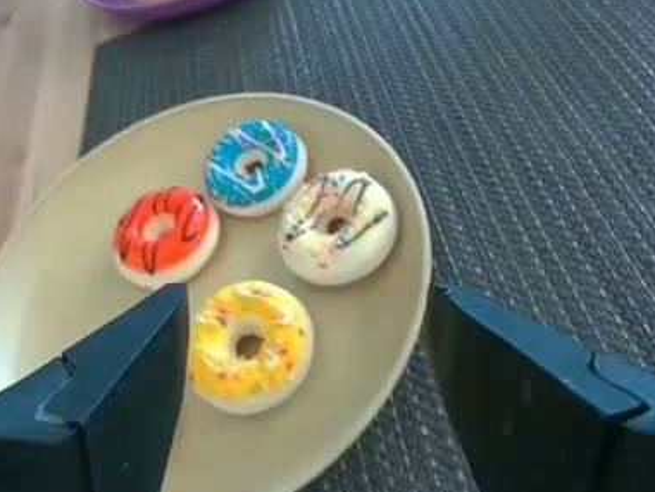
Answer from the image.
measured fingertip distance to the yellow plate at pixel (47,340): 178 mm
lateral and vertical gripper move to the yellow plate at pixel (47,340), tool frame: 107 mm to the left, 81 mm down
